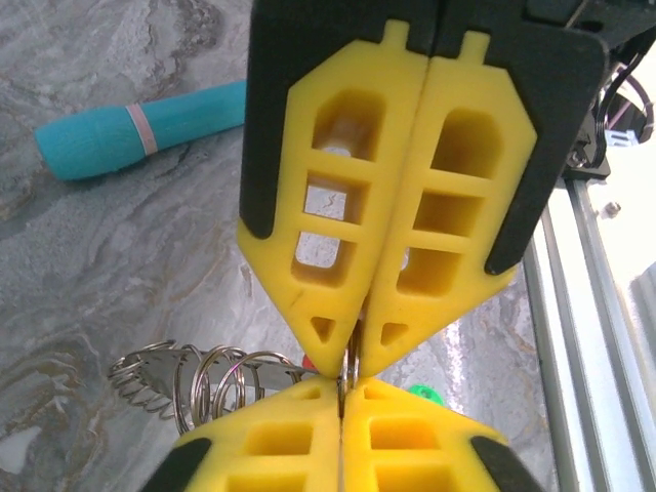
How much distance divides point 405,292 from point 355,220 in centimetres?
1.7

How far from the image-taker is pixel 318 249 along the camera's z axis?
0.941 ft

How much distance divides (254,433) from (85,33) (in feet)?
1.505

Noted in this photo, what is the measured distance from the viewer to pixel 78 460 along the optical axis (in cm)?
20.6

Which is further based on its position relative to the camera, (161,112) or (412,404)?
(161,112)

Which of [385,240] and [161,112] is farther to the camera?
[161,112]

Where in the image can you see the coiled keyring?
(211, 381)

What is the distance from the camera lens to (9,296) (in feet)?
0.807

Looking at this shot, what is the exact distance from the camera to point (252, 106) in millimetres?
61

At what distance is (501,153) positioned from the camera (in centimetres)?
6.5

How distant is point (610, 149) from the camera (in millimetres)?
380

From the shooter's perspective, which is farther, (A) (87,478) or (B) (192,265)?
(B) (192,265)

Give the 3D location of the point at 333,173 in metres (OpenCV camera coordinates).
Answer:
(0.000, -0.012, 0.066)

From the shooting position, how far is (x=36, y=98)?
0.335 meters

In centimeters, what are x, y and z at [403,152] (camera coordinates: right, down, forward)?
(1.1, -1.5, 6.5)

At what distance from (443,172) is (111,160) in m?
0.282

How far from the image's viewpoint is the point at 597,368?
263mm

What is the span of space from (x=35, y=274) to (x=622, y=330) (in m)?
0.397
